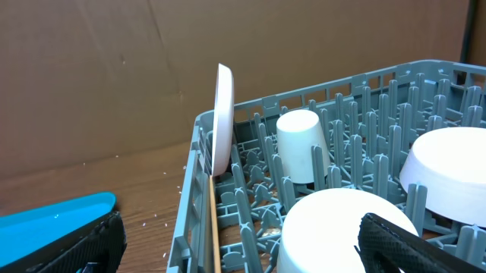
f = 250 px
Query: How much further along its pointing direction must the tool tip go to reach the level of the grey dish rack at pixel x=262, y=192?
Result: 21.8 cm
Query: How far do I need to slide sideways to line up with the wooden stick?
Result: 4.5 cm left
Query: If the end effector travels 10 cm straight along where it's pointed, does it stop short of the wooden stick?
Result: yes
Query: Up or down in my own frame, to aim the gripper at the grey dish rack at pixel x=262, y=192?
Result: down
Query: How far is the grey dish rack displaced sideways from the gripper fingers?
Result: 3.0 cm right
